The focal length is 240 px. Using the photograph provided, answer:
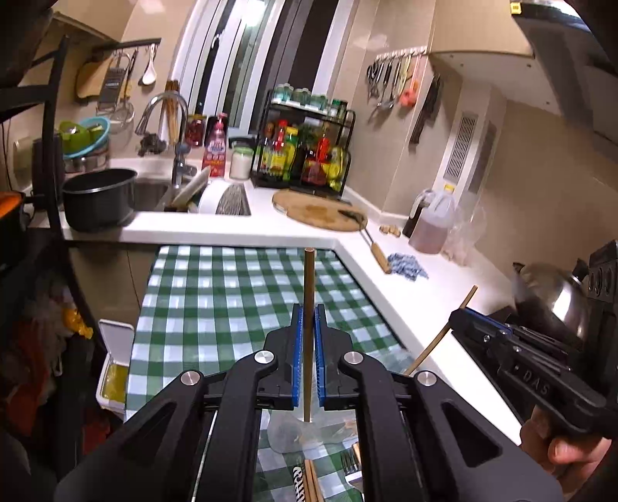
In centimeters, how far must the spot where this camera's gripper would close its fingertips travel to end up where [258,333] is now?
29.5

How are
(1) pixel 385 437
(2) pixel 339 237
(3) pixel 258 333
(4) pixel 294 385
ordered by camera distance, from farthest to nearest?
(2) pixel 339 237
(3) pixel 258 333
(4) pixel 294 385
(1) pixel 385 437

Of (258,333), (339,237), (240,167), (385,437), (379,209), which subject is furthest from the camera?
(240,167)

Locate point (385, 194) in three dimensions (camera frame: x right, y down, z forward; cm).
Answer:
(27.5, -20.6, 82.2)

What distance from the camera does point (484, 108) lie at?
57.2cm

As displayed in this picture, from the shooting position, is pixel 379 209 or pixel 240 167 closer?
pixel 379 209

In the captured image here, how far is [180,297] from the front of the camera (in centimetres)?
40.7

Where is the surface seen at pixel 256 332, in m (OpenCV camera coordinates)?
(-0.092, 0.141, 0.390)

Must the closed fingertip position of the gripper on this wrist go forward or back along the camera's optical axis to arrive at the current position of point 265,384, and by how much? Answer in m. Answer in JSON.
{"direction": "back", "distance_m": 0.062}

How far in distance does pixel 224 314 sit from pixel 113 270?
1.343ft

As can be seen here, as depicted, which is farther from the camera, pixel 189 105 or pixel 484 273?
pixel 189 105

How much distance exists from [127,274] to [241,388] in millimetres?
673

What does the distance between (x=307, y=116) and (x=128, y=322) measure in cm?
106.4

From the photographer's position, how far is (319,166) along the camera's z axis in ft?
3.230

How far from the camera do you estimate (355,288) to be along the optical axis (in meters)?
0.579

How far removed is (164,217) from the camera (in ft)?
1.816

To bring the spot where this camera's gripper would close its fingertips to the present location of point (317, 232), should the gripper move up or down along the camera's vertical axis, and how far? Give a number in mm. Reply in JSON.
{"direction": "up", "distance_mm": 90}

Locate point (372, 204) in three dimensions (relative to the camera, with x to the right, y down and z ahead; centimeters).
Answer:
(24.5, -18.2, 89.0)

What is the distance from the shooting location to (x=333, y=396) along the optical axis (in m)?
0.065

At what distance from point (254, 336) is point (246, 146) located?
2.995ft

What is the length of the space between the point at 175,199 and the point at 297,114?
618 mm

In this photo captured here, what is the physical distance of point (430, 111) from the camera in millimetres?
650

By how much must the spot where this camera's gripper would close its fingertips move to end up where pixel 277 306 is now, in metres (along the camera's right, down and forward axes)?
(-0.063, 0.073, 0.328)

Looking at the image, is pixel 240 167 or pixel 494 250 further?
pixel 240 167

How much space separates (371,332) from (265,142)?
82.4 cm

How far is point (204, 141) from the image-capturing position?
2.987 ft

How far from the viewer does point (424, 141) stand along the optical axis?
72.4 cm
